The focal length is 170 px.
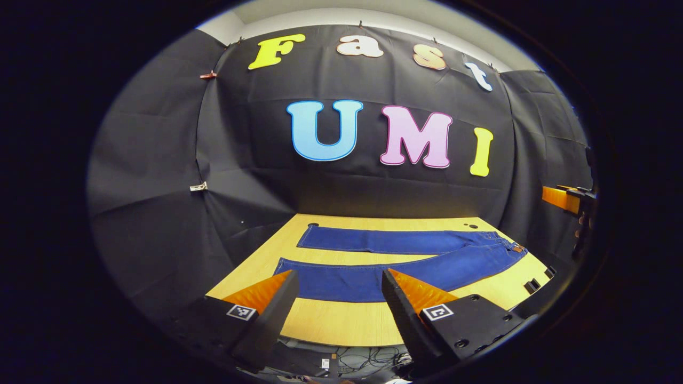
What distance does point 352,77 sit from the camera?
0.574 m

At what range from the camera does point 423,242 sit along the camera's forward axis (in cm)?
62.8

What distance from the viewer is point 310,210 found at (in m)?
0.870

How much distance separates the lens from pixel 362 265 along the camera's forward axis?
49.2 centimetres

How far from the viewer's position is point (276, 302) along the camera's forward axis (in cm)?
8.2

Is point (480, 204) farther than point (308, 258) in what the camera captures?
Yes

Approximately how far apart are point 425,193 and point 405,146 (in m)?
0.297

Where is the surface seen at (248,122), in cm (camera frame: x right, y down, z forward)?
(-42.7, -38.0, 63.7)

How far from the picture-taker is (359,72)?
565mm

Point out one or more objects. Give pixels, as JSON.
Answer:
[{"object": "wooden table", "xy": [347, 325]}]

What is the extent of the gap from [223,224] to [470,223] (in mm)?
1329

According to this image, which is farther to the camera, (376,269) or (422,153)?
(422,153)

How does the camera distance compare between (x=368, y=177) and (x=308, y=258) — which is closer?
(x=308, y=258)

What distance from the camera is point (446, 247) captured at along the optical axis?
57.0 cm

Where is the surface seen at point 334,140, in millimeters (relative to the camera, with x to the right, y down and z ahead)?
(-26, -267, 693)

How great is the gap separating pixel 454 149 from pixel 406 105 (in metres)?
0.343

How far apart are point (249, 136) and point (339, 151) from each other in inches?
16.96

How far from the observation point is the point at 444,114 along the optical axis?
2.006 feet
